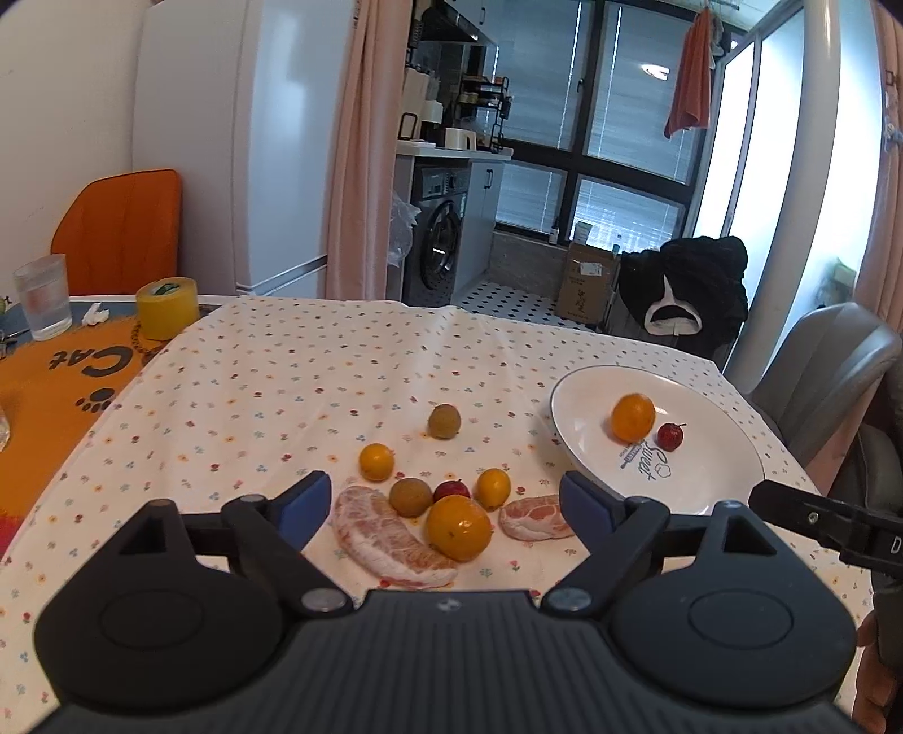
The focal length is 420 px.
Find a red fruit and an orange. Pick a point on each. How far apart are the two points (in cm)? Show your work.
Red fruit: pixel (450, 488), depth ~ 26.4 cm
Orange: pixel (459, 528), depth ~ 22.5 cm
Offset across the image ~ 1.4 cm
Depth offset = 26.4 - 22.5 = 3.9 cm
Total distance = sqrt(offset across the image**2 + depth offset**2) = sqrt(1.4**2 + 3.9**2) = 4.1 cm
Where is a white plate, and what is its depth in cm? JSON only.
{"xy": [716, 464], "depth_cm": 32.3}
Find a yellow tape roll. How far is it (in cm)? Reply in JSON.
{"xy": [167, 304], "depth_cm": 38.6}
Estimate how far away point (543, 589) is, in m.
0.225
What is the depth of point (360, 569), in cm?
22.2
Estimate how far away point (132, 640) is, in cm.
3.9
